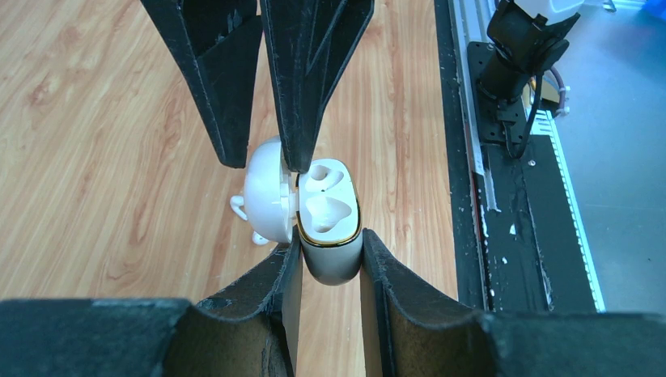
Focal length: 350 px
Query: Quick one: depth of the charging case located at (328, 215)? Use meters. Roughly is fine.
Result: 0.12 m
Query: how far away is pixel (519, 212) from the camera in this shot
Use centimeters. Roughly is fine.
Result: 43 cm
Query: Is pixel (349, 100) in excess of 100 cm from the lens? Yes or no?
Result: no
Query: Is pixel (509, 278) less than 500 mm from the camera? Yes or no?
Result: yes
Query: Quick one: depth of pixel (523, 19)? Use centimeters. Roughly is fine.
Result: 40 cm
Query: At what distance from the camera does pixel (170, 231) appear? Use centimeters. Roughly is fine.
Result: 39 cm
